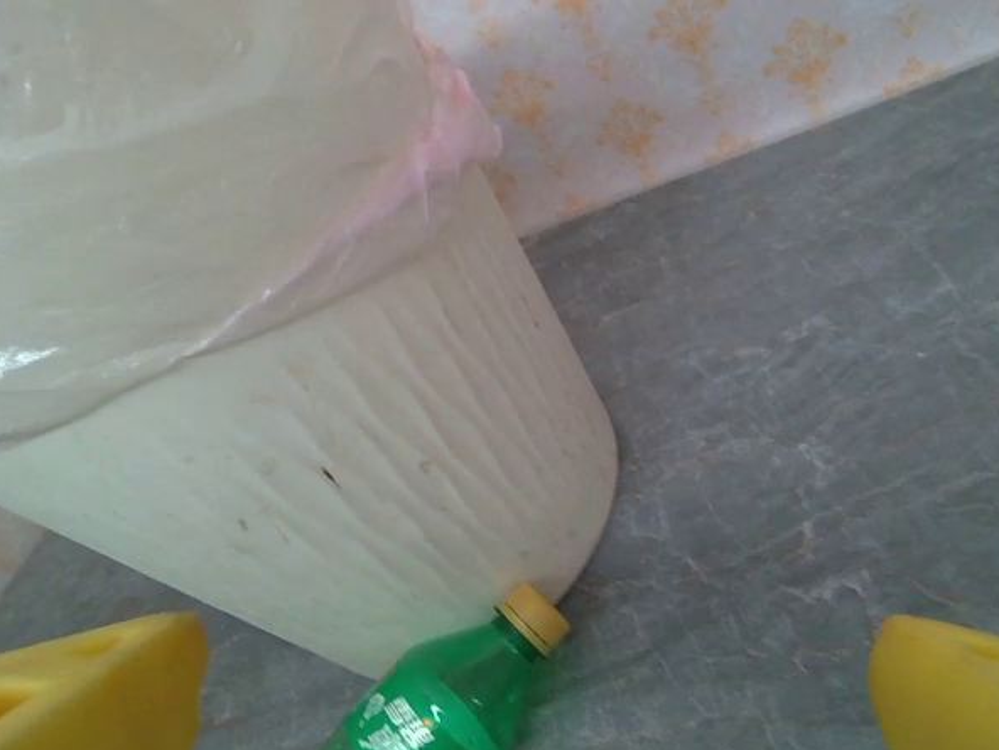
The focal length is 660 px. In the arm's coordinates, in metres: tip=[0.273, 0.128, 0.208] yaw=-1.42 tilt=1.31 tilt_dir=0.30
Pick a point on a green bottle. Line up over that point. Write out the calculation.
Green bottle: at (427, 735)
Where the gripper would land: below the image
Gap right in the image ~ -0.125 m
Gap up in the image ~ 0.051 m
Image right, in the arm's axes = (cos(yaw), sin(yaw)) = (cos(-1.42), sin(-1.42)) = (0.150, -0.989)
Image up, in the arm's axes = (-sin(yaw), cos(yaw)) = (0.989, 0.150)
Move = gap right * image right + gap up * image up = -0.125 * (0.150, -0.989) + 0.051 * (0.989, 0.150) = (0.032, 0.131) m
Goal = tip + move = (0.273, 0.128) + (0.032, 0.131) = (0.305, 0.259) m
Distance to move = sqrt(0.032**2 + 0.131**2) = 0.135 m
Lined up to begin with (within 0.02 m)? 0.135 >= 0.02, so no
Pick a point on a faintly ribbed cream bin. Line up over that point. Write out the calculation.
Faintly ribbed cream bin: at (346, 477)
Where the gripper would land: below the image
Gap right in the image ~ -0.100 m
Gap up in the image ~ 0.102 m
Image right, in the arm's axes = (cos(yaw), sin(yaw)) = (cos(-1.42), sin(-1.42)) = (0.150, -0.989)
Image up, in the arm's axes = (-sin(yaw), cos(yaw)) = (0.989, 0.150)
Move = gap right * image right + gap up * image up = -0.100 * (0.150, -0.989) + 0.102 * (0.989, 0.150) = (0.086, 0.114) m
Goal = tip + move = (0.273, 0.128) + (0.086, 0.114) = (0.359, 0.242) m
Distance to move = sqrt(0.086**2 + 0.114**2) = 0.143 m
Lined up to begin with (within 0.02 m)? 0.143 >= 0.02, so no
